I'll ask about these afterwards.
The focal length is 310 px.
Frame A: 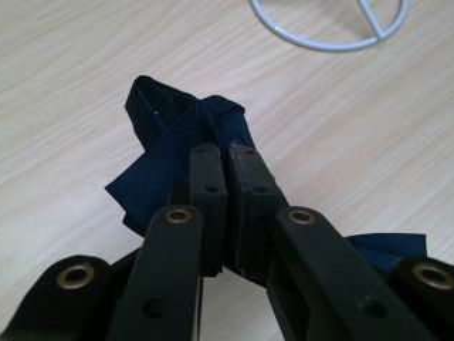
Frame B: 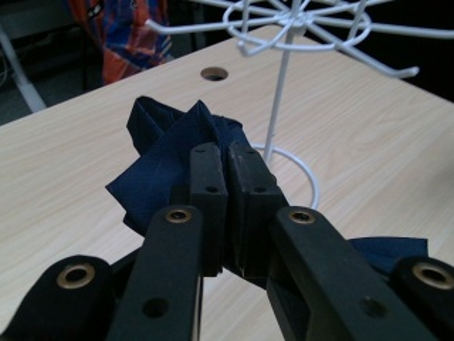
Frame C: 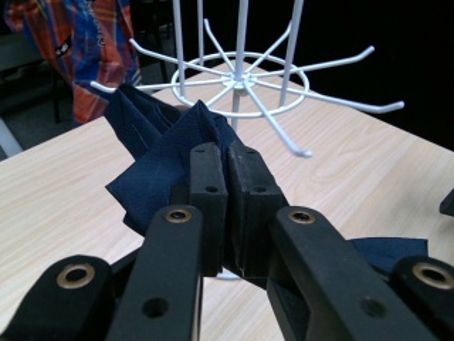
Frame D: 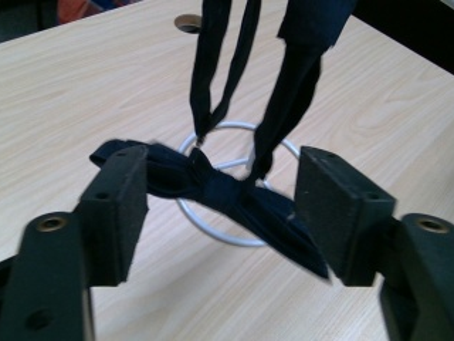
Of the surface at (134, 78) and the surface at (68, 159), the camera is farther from the surface at (134, 78).
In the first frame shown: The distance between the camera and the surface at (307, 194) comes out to 0.214m.
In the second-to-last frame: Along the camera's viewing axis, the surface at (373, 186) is 0.456m out.
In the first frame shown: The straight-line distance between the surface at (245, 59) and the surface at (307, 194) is 0.121m.
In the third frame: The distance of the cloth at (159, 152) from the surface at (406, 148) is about 0.511m.
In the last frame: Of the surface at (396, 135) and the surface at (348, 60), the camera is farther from the surface at (348, 60).
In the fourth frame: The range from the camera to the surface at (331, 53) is 0.449m.
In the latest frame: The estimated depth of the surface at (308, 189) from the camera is 0.105m.
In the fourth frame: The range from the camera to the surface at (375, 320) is 0.249m.
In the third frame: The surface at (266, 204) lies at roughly 0.083m from the camera.
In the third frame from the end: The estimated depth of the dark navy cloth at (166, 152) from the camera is 0.129m.
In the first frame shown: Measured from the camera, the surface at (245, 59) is 0.255m away.
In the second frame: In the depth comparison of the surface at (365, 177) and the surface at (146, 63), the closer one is the surface at (365, 177).
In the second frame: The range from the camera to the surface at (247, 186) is 0.085m.
